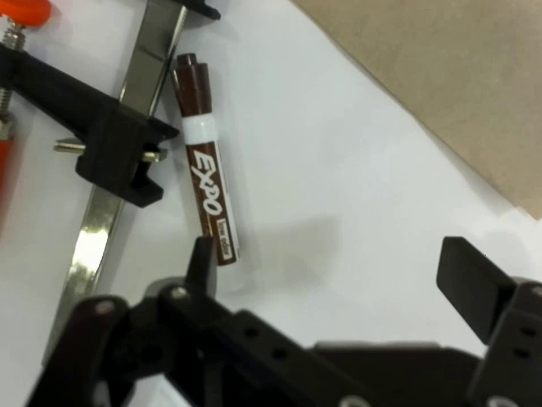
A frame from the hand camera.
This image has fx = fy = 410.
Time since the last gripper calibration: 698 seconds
Input: How far is the bar clamp seen at <109, 141> from where the picture was taken?
Output: 18.5 centimeters
Input: The point at <404, 351>: less than 7 centimeters from camera? (Y/N)
Output: N
Input: quick q: the point at <132, 229> farther from cam than the point at <520, 85>? (Y/N)
Output: Y
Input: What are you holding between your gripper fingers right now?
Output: Nothing
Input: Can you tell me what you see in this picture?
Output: A brown Expo marker lies on a white surface beside a black and silver bar clamp with orange parts, with a flat brown piece of material at the upper right and my black gripper fingers at the bottom.
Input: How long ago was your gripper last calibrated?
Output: My gripper was last calibrated 698 seconds ago.
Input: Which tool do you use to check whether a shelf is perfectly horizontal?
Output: A spirit level
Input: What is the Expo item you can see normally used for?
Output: Writing on whiteboards
